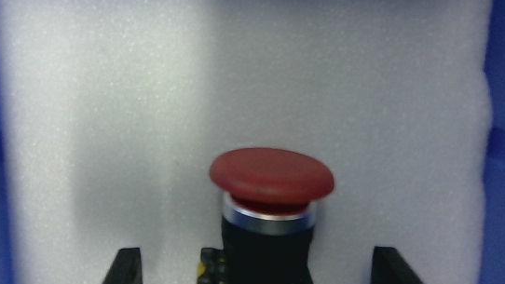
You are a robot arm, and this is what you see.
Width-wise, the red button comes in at 3.7 cm.
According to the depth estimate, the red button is 12.5 cm from the camera.
